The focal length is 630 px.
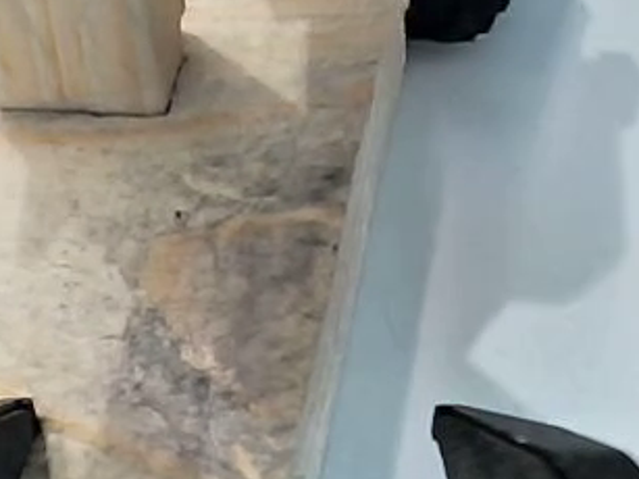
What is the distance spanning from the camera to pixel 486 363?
0.398 feet

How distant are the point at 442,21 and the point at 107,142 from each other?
86 millimetres

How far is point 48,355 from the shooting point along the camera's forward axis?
95 millimetres

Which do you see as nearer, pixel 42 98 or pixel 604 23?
pixel 42 98

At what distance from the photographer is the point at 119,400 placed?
0.090 meters

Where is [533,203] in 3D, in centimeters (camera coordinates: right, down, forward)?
(4.3, -0.6, 14.2)

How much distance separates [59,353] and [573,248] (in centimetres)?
10.0

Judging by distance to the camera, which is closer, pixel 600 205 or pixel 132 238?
pixel 132 238

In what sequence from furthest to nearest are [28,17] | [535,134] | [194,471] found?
[535,134]
[28,17]
[194,471]

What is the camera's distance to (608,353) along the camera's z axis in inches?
4.78

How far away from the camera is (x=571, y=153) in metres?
0.149

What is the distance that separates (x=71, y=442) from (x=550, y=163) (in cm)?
11.3

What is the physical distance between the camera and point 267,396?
0.290ft

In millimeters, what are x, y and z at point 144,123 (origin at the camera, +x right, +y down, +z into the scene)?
(-32, -21, 120)

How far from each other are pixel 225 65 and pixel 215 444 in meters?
0.074

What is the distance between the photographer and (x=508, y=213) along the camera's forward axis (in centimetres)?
14.1

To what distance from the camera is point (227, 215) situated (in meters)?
0.107

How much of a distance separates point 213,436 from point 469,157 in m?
0.091

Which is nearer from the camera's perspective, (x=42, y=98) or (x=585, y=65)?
(x=42, y=98)

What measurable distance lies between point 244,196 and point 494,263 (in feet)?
0.181

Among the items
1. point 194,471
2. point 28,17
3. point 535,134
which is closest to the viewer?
point 194,471

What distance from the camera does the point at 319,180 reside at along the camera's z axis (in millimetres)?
109

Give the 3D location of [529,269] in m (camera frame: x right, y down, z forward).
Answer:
(0.041, 0.007, 0.133)
